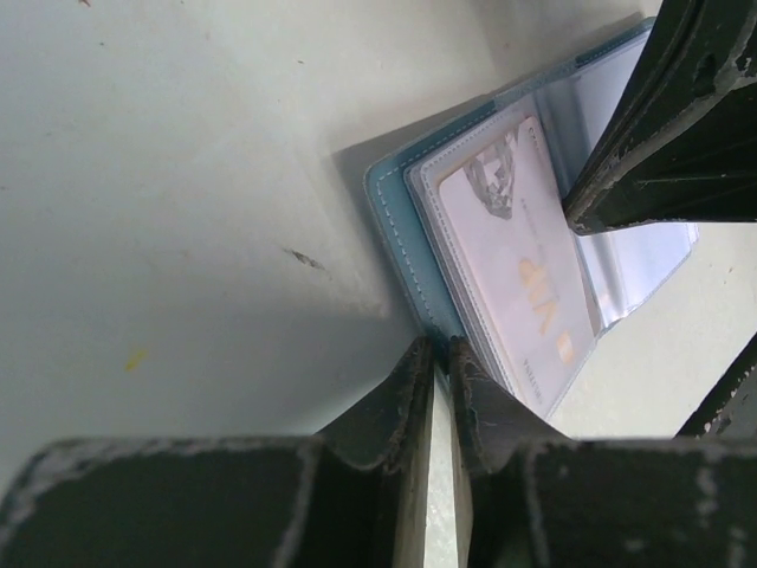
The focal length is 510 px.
**After a 0.01 metres push forward along its pointing axis, is the end effector still shy of the pale VIP card at 513,237? Answer yes or no.**
Yes.

**left/right distance from the fingertips to the pale VIP card at 513,237
Answer in meters.**
Right: 0.022 metres.

